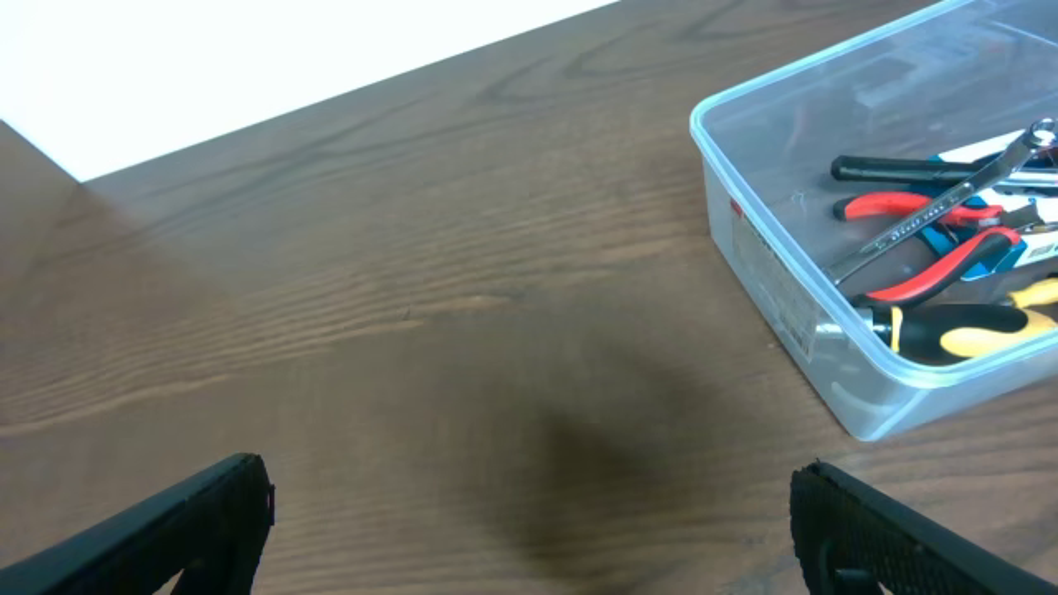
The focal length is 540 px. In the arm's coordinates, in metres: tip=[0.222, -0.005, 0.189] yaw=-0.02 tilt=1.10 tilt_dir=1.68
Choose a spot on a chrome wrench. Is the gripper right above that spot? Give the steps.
Chrome wrench: pixel (994, 176)
Spot straight below the gripper: below the picture
Offset right in the picture ≈ 0.221 m
Offset up in the picture ≈ 0.199 m
Picture right, in the arm's axes = (cos(yaw), sin(yaw)) = (cos(-0.02), sin(-0.02)) = (1.000, -0.020)
Picture up, in the arm's axes = (-sin(yaw), cos(yaw)) = (0.020, 1.000)
Move = offset right * picture right + offset up * picture up = 0.221 * (1.000, -0.020) + 0.199 * (0.020, 1.000) = (0.225, 0.195) m
Target = tip + move = (0.222, -0.005) + (0.225, 0.195) = (0.447, 0.190) m
Length of the move = sqrt(0.225^2 + 0.195^2) = 0.298 m
Lined up (within 0.02 m)? 0.298 >= 0.02, so no
